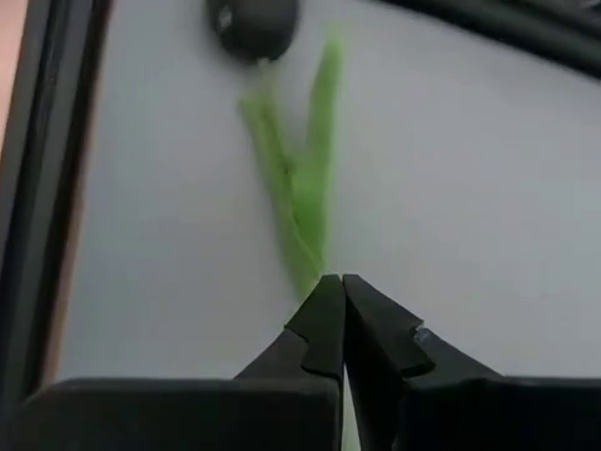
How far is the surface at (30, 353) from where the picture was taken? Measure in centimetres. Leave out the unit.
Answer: 15.0
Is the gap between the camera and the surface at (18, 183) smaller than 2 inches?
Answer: No.
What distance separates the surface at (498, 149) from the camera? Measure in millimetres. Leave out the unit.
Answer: 206
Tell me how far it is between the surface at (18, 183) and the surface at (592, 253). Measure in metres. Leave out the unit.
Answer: 0.277
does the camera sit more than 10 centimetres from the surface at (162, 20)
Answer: Yes.
